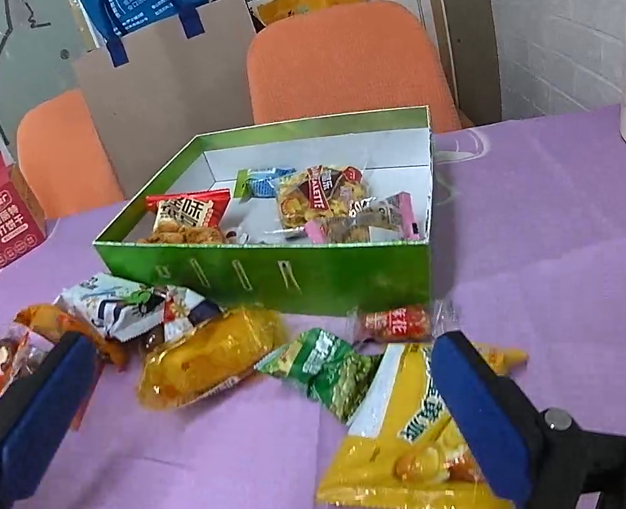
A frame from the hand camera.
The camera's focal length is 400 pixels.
| the spot at pixel (460, 494) distance to camera | 14.5 cm |
| the spot at pixel (259, 248) z-depth | 25.8 cm |
| range the spot at pixel (596, 174) to the spot at pixel (37, 461) | 45.5 cm |
| depth order the spot at pixel (37, 461) vs the spot at pixel (146, 131) - farther | The spot at pixel (146, 131) |
| camera depth of the spot at pixel (70, 223) | 52.2 cm |
| depth of the spot at pixel (290, 158) | 44.4 cm |
| depth at the spot at pixel (596, 174) | 32.9 cm |
